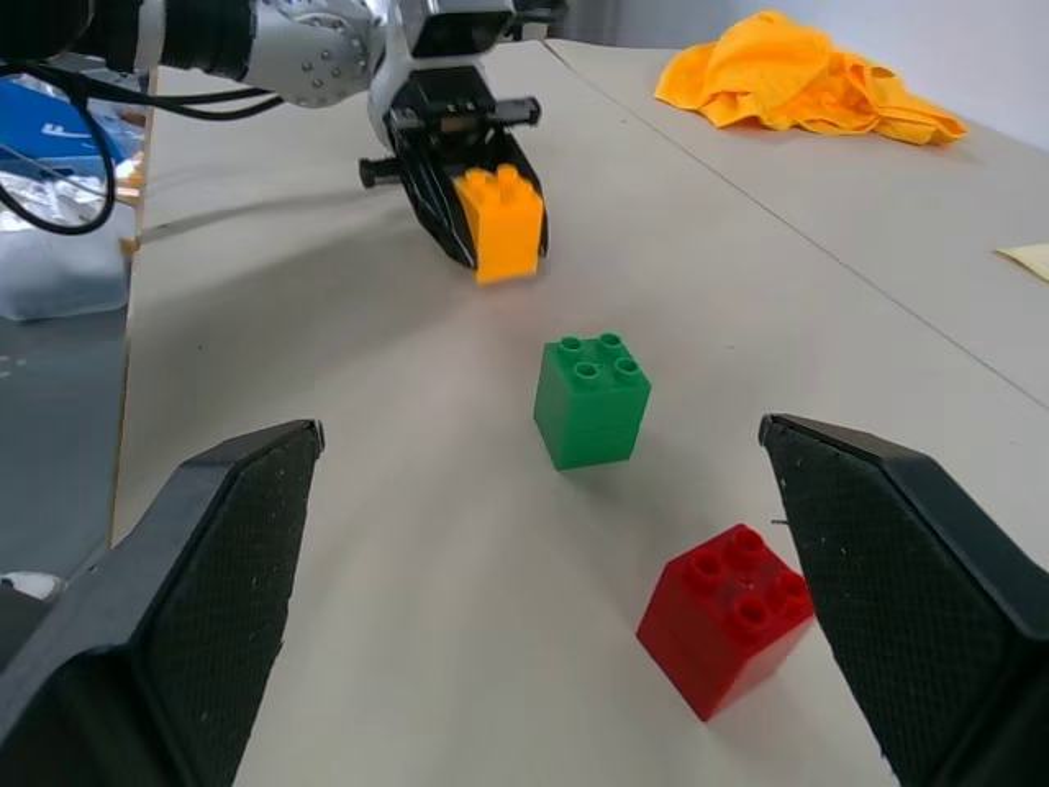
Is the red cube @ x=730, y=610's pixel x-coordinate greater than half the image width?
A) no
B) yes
B
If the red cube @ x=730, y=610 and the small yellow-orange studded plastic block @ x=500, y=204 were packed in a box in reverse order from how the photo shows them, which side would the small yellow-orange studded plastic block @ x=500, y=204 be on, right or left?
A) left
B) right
B
